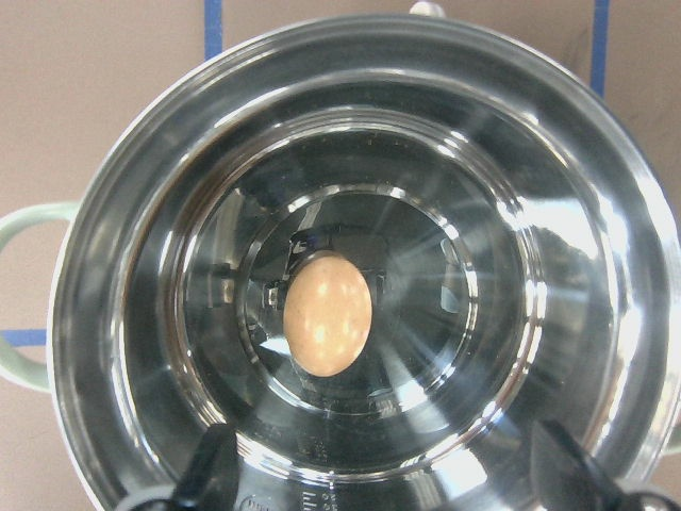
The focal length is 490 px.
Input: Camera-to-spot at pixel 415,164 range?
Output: It's roughly 25.7 centimetres from the lens.
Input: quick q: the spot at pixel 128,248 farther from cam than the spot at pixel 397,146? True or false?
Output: false
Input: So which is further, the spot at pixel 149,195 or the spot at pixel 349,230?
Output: Farther: the spot at pixel 349,230
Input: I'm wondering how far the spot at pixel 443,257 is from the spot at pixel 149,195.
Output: Around 16.6 centimetres, point to point.
